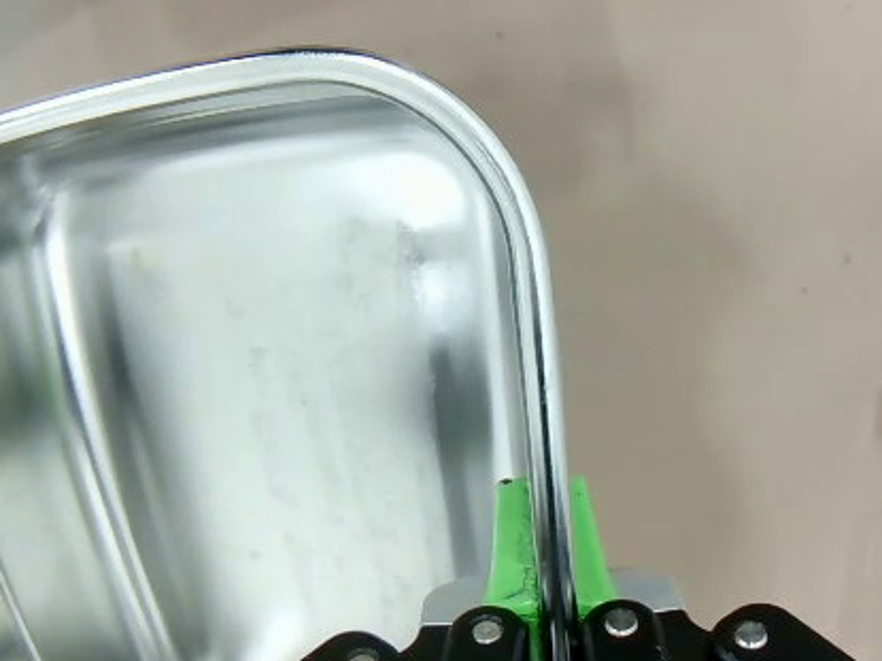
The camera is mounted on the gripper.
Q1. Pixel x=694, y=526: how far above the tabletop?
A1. It's 0.0 cm up.

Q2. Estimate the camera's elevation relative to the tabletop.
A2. It's 35.8 cm up.

